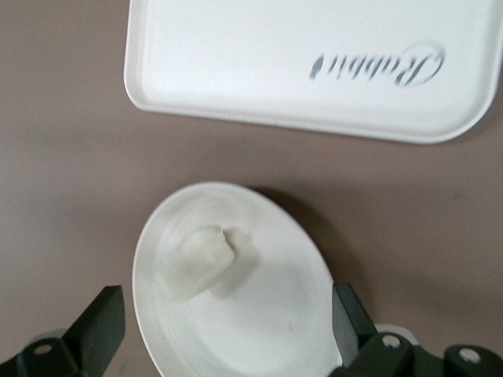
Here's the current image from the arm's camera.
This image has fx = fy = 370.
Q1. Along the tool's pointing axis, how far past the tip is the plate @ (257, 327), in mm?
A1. 112 mm

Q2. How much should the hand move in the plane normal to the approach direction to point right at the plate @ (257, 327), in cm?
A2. right 1.5 cm, then down 8.6 cm

